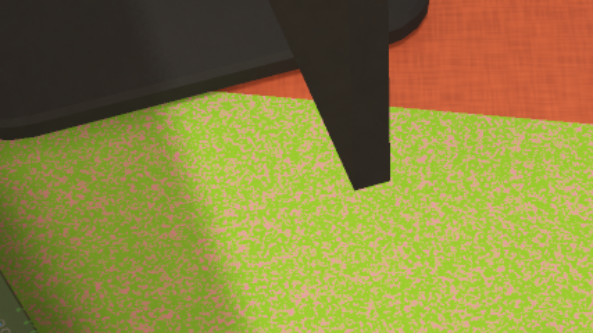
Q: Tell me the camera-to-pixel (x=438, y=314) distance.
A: 0.503 meters
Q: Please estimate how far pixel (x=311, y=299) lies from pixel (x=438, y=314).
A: 0.038 meters
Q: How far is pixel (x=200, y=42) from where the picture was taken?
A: 0.569 meters
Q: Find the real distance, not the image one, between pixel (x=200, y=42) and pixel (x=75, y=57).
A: 0.041 meters
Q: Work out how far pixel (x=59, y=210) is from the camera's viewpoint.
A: 0.537 meters
